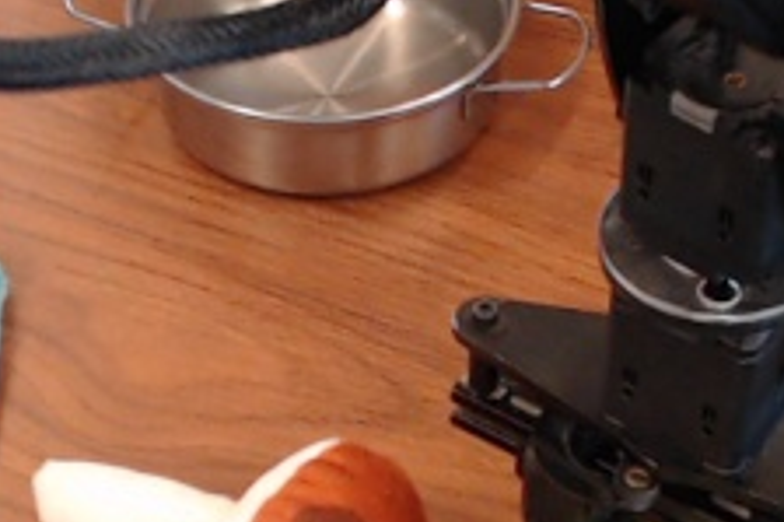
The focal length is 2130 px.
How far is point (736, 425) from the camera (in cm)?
37.0
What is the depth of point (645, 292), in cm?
34.9
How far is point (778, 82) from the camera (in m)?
0.33
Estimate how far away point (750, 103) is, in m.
0.33
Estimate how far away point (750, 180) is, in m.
0.33
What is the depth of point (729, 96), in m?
0.33
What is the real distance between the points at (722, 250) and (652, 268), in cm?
1.4
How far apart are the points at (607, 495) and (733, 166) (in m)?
0.10
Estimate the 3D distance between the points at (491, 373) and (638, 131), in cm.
8.6
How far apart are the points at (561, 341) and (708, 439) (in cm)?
4.3
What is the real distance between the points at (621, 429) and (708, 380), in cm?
2.8
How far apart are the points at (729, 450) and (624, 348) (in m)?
0.03
